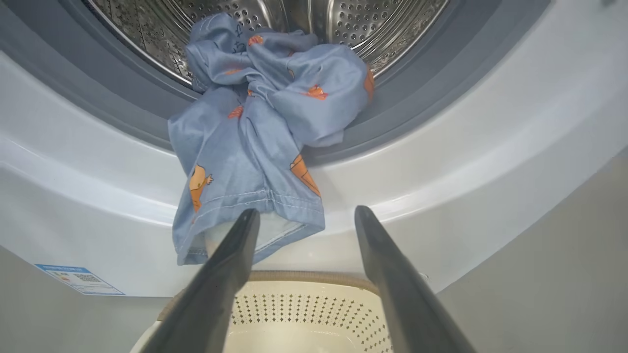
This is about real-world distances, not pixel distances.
the point at column 504, row 159 to the point at column 563, row 190 dist: 8 centimeters
depth at the point at column 437, row 258: 26 centimeters
farthest of the point at column 117, row 322 and the point at column 563, row 190: The point at column 117, row 322
viewer distance to the point at column 177, row 109: 17 centimeters
closer to viewer the point at column 95, row 146 vs the point at column 443, row 214: The point at column 95, row 146
